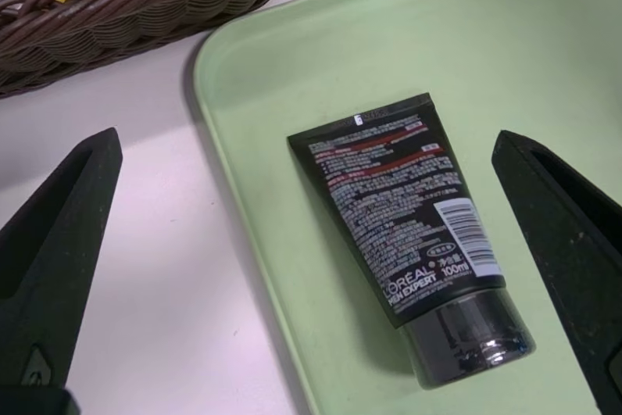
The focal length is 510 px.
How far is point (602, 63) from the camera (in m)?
0.271
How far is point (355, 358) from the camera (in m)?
0.228
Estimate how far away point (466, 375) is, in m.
0.184
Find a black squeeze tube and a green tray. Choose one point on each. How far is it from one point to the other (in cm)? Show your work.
Black squeeze tube: at (377, 158), depth ≈ 24.2 cm
Green tray: at (575, 30), depth ≈ 27.6 cm
Gap in the image plane ≈ 13.7 cm
Depth gap = 27.6 - 24.2 = 3.4 cm
Straight-line distance = √(gap in the image plane² + depth gap²) = √(13.7² + 3.4²) = 14.1 cm
